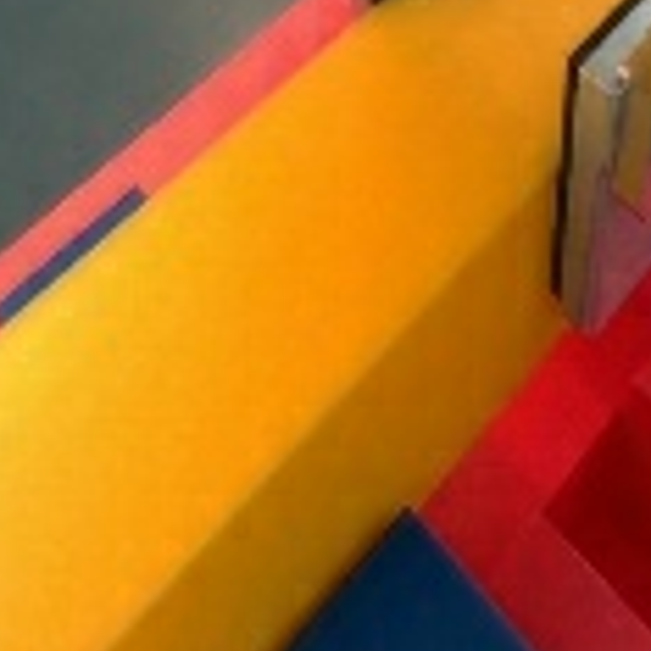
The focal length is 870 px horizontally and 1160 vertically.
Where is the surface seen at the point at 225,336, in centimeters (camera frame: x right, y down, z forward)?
(-1.2, 0.1, 10.8)

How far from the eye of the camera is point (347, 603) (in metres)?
0.120

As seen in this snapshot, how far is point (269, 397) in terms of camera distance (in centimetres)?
10.3

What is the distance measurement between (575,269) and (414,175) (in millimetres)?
26

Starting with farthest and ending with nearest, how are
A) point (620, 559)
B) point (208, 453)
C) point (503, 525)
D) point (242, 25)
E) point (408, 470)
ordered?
point (242, 25) → point (620, 559) → point (503, 525) → point (408, 470) → point (208, 453)

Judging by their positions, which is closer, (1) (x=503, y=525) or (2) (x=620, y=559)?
(1) (x=503, y=525)

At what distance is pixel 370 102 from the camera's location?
12.5 centimetres

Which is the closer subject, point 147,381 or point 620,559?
point 147,381

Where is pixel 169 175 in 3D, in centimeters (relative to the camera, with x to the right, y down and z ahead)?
(-4.0, -3.0, 24.1)

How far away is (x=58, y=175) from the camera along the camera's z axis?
1.064 ft

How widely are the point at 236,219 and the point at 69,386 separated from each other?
0.085 feet

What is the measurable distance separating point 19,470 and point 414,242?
5.1 cm

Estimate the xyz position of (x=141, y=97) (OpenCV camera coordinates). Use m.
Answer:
(-0.067, -0.063, 0.337)

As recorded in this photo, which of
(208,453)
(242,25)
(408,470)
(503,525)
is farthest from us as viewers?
(242,25)

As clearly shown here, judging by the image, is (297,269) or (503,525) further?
(503,525)

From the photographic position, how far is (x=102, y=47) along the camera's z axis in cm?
35.3

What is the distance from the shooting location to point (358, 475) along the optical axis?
0.373 ft

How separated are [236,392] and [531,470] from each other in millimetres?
113

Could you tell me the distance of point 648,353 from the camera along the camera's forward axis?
20.9 centimetres

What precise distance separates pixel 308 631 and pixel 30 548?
3.9 cm

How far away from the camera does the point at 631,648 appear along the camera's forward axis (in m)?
0.166

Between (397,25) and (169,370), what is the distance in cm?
5.4

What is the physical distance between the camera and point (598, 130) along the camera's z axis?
105 mm
